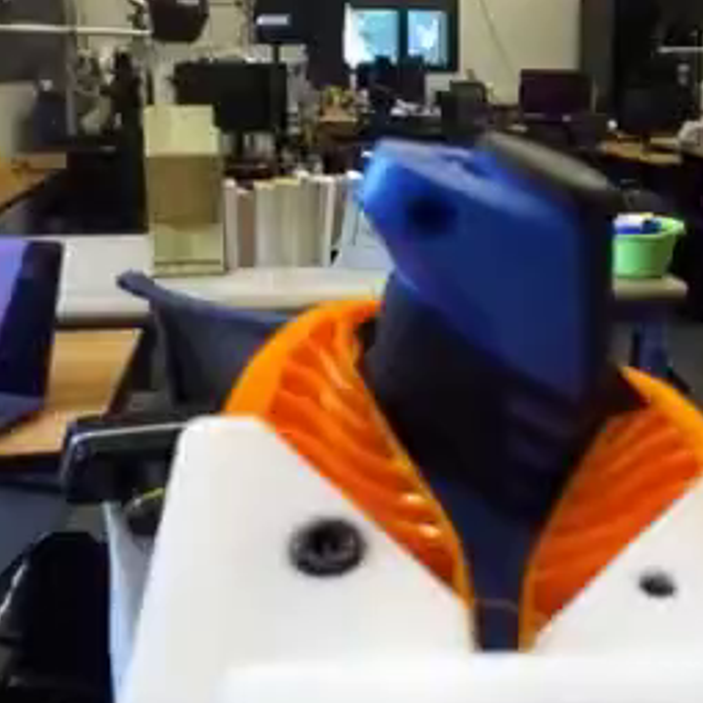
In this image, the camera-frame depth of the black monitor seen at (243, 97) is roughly 491.1 centimetres.
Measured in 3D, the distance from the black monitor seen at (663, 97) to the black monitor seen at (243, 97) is 255.0 centimetres.
